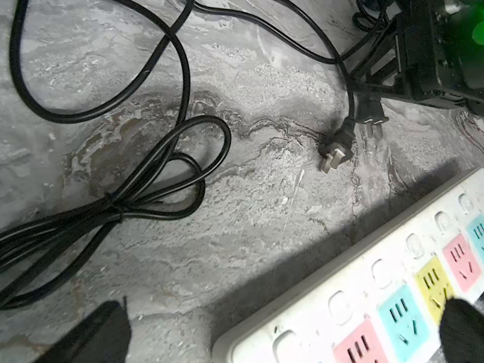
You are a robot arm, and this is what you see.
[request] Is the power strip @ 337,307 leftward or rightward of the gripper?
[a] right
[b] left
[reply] [a] right
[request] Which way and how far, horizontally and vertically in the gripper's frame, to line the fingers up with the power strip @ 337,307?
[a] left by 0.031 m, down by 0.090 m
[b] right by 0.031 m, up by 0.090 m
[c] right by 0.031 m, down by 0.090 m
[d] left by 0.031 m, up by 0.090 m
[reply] [c] right by 0.031 m, down by 0.090 m
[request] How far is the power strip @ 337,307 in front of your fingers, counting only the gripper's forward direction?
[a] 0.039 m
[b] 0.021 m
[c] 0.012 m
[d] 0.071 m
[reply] [d] 0.071 m
